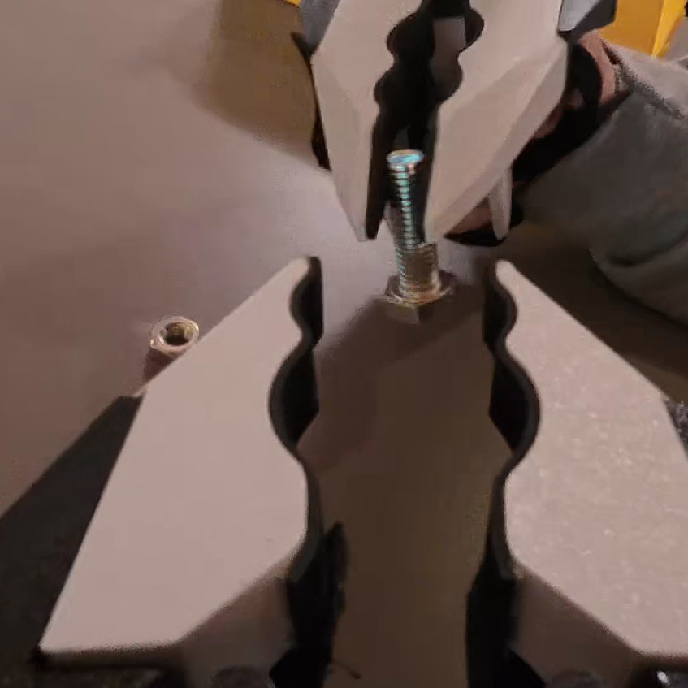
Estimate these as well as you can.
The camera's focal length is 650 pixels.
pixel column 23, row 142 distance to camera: 304 mm
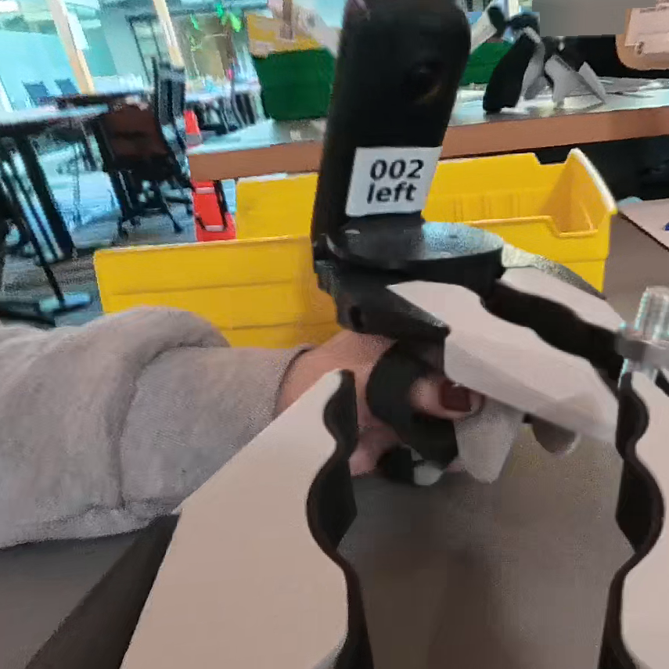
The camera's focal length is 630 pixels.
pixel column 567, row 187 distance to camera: 496 mm
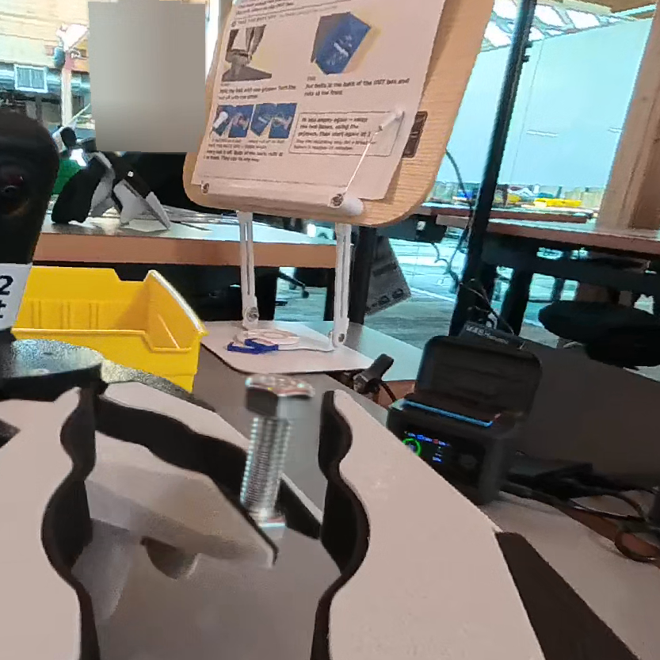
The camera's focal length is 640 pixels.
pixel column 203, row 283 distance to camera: 871 mm
